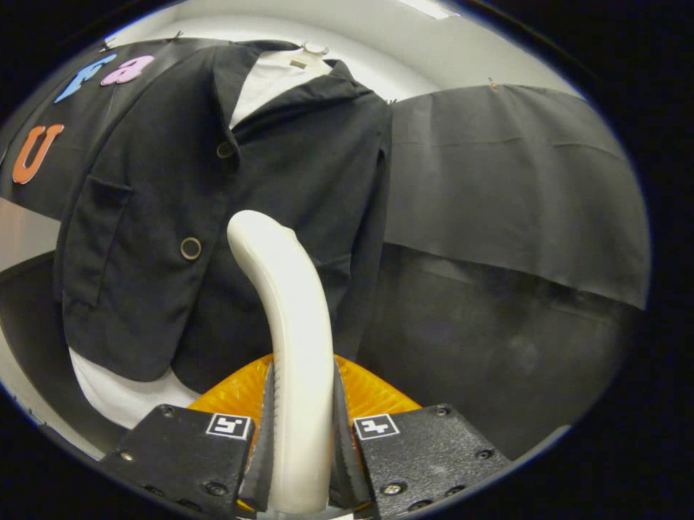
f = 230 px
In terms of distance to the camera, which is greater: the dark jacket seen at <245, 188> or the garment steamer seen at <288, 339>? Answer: The dark jacket.
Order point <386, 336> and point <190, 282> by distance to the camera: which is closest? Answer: Point <190, 282>.
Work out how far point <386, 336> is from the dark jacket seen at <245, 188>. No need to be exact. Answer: Roughly 51 cm.
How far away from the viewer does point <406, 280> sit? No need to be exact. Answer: Roughly 56 cm.
